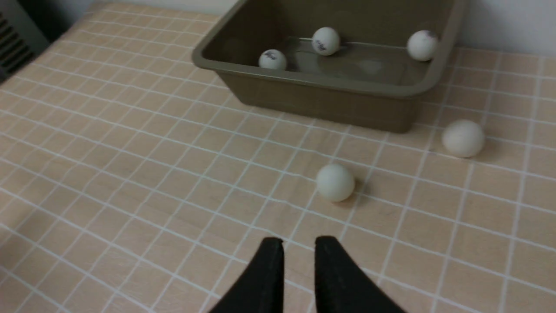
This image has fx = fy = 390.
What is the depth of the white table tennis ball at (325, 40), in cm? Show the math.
Real size ≈ 4.1 cm
Edges: (325, 27), (325, 55)
Size in the image = 55 − 27 = 28 px
Distance from the camera = focal length × real size / size in the image = 390 × 4.1 / 28 = 57.1 cm
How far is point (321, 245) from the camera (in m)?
0.108
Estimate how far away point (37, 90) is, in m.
0.778
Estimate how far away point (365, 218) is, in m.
0.414
